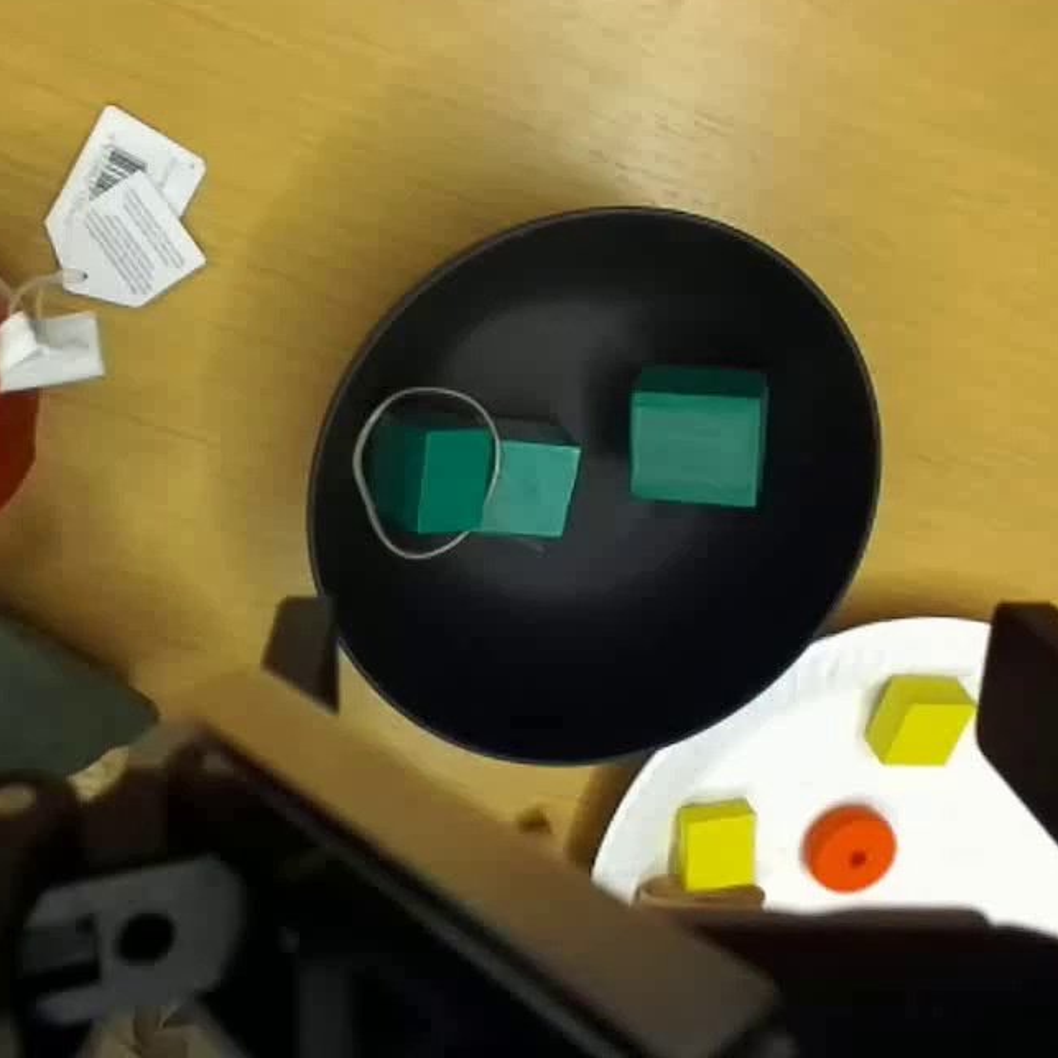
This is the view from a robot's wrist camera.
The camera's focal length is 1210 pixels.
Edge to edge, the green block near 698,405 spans 1.6 inches.
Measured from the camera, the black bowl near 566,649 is 16.3 inches away.
